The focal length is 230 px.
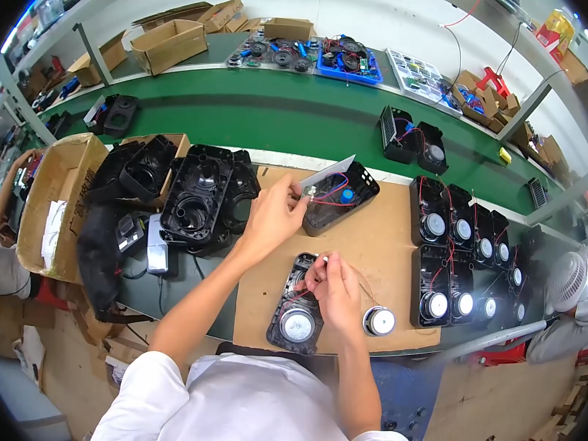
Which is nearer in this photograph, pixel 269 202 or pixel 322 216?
pixel 269 202

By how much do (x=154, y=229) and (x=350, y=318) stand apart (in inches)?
15.70

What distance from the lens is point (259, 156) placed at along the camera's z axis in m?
0.532

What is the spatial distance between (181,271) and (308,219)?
0.298 m

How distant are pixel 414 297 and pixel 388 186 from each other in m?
0.276

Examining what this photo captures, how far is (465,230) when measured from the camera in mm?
442

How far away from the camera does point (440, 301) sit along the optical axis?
1.218ft

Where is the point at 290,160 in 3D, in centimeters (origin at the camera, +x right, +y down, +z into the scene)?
(-0.9, -14.7, 53.9)

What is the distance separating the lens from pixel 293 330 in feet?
1.147

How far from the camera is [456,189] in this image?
1.656 feet

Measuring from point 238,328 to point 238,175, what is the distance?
33.3 centimetres

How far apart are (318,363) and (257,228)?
1.288 feet

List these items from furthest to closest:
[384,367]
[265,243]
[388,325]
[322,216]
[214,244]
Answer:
1. [384,367]
2. [322,216]
3. [214,244]
4. [388,325]
5. [265,243]

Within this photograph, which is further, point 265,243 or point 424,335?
point 424,335

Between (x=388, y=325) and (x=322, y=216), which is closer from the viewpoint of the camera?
(x=388, y=325)

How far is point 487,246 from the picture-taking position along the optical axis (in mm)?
431

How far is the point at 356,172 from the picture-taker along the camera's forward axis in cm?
48.2

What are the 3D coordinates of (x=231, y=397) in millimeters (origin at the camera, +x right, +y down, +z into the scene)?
(-93, 257, 244)

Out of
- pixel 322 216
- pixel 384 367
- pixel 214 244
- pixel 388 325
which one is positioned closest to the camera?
pixel 388 325

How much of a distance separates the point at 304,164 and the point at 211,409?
0.524 meters

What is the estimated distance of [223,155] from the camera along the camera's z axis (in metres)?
0.419

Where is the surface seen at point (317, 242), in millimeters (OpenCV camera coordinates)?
(48, 44, 456)

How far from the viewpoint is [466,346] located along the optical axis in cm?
32.8
